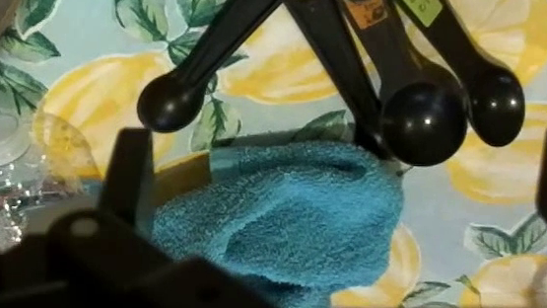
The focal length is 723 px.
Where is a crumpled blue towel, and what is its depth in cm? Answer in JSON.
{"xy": [294, 216], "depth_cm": 36.2}
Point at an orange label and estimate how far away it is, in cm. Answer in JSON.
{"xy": [365, 10], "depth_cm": 32.4}
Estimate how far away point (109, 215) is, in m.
0.119
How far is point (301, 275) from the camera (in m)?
0.363
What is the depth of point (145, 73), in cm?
35.2
